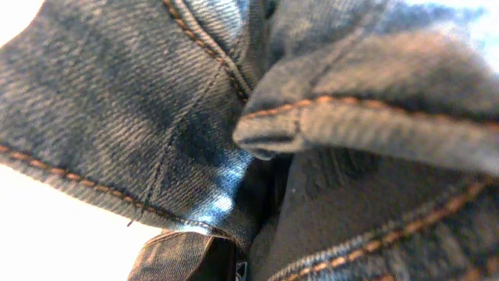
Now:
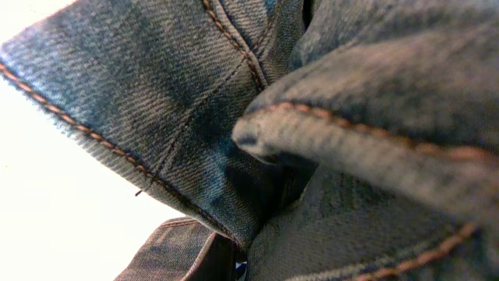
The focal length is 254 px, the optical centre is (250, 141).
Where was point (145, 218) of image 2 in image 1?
[18, 255]
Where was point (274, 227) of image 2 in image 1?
on the gripper
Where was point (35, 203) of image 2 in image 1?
out of view
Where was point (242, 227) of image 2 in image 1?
moved
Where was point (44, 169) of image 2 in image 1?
out of view
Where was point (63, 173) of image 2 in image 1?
out of view
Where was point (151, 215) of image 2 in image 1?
[23, 249]
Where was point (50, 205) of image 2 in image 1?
out of view
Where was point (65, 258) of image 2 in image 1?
out of view
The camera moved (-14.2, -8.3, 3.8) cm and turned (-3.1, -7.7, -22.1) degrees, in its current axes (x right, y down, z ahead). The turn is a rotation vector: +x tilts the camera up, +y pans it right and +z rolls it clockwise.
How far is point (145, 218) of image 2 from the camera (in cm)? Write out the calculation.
Same point in image 1: (18, 255)
Lens distortion: small
Without the rotation = (18, 255) rotated by (3.1, 7.7, 22.1) degrees = (57, 151)
Shift in x = 57 - 145 = -88 px
Pixels from centre = 57 - 250 = -193 px
Depth = (focal length × move right - pixels from centre × move ahead) / shift = (254 × (-14.2) - (-193) × 3.8) / (-88) = (-3606.8 - (-733.4)) / (-88) = -2873.4 / (-88) = 32.7 cm
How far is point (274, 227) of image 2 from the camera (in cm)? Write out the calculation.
Same point in image 1: it moves with the camera, so can't triangulate
Depth by eye ≈ 8.3 cm
